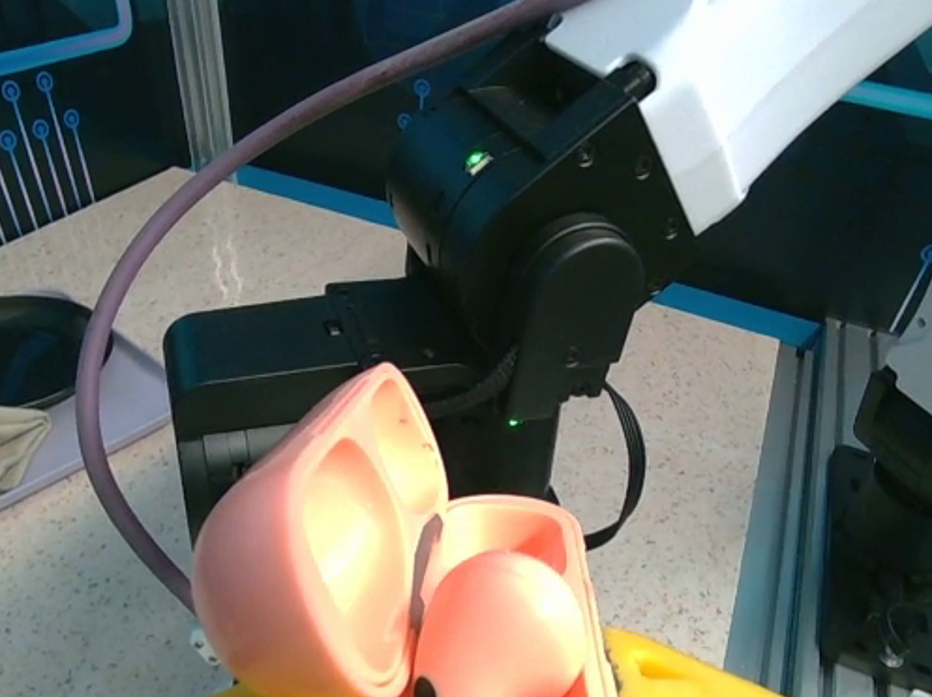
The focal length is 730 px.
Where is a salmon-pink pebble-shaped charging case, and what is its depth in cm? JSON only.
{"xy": [299, 568], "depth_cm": 5.1}
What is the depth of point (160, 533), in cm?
44.2
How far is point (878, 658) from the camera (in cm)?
41.0
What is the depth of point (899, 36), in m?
0.195
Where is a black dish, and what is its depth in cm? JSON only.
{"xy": [6, 353], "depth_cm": 53.6}
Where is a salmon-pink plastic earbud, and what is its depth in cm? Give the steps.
Position in the image: (503, 643)
Edge pixels: (419, 639), (579, 671)
Apparent size = sqrt((579 - 419)**2 + (671 - 639)**2) = 163 px
Physical size ~ 1.4 cm
Depth = focal length * physical size / apparent size = 730 * 1.4 / 163 = 6.3 cm
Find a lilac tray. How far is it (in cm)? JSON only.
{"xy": [135, 409], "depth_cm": 51.9}
